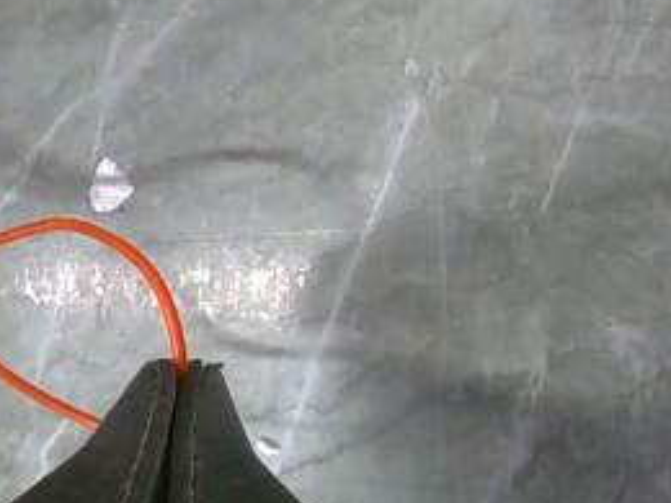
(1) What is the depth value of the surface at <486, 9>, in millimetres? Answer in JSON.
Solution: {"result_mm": 157}
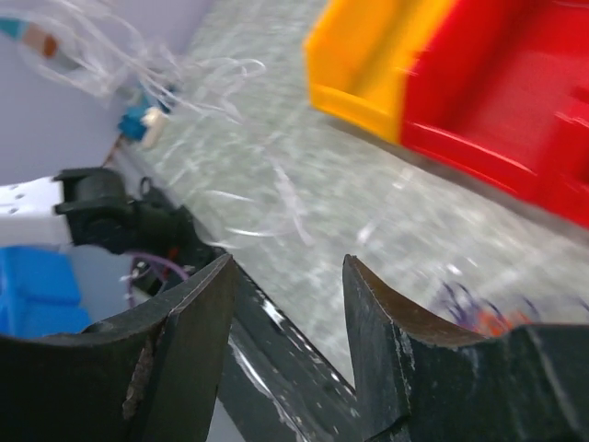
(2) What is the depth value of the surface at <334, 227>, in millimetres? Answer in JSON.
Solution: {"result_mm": 369}
